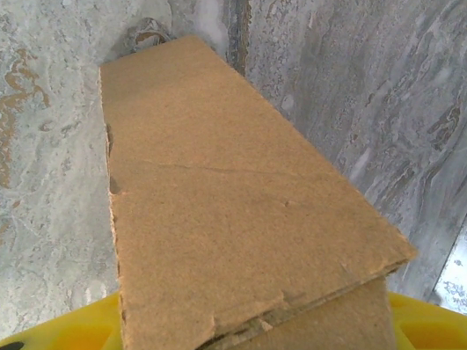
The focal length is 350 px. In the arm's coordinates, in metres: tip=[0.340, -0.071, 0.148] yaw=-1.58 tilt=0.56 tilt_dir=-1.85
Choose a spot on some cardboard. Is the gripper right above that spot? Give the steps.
Cardboard: at (244, 232)
Going straight down, the gripper lands at: (127, 122)
Error right in the image ≈ -0.005 m, after correcting for the viewing angle (in raw pixels, the point is right of the landing spot)
Error up in the image ≈ 0.031 m, after correcting for the viewing angle (in raw pixels, the point is below the landing spot)
Image right, in the arm's axes = (cos(yaw), sin(yaw)) = (cos(-1.58), sin(-1.58)) = (-0.009, -1.000)
Image up, in the arm's axes = (-sin(yaw), cos(yaw)) = (1.000, -0.009)
Move = error right * image right + error up * image up = -0.005 * (-0.009, -1.000) + 0.031 * (1.000, -0.009) = (0.031, 0.005) m
New position = tip + move = (0.340, -0.071) + (0.031, 0.005) = (0.371, -0.066) m
Distance to move = sqrt(0.031^2 + 0.005^2) = 0.031 m
Lined up (within 0.02 m)? 0.031 >= 0.02, so no
